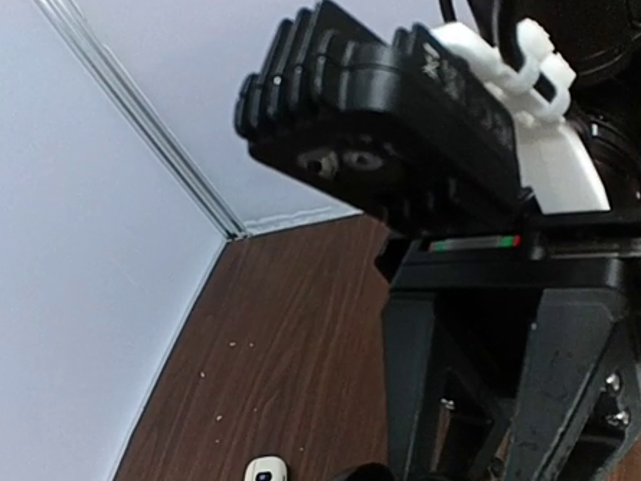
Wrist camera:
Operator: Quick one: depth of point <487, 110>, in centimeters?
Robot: Approximately 9 cm.
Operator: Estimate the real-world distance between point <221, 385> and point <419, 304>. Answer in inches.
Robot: roughly 20 in
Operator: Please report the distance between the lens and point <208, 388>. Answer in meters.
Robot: It's 0.60 m away.
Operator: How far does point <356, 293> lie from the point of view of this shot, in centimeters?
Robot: Estimated at 58 cm.
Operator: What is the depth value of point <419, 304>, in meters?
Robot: Roughly 0.13 m from the viewpoint.
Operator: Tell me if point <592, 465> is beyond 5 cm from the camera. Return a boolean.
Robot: True
